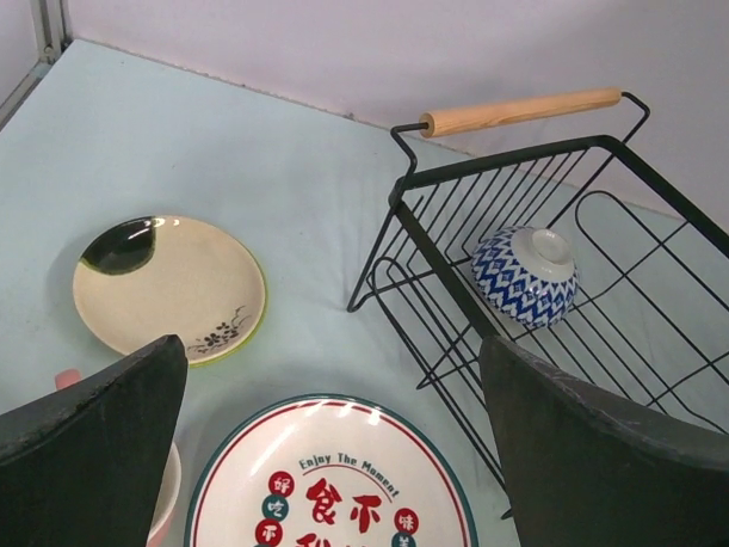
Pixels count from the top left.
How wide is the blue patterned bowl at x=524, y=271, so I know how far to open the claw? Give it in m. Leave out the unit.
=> 0.104
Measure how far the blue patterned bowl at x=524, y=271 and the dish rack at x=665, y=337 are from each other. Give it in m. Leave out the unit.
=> 0.234
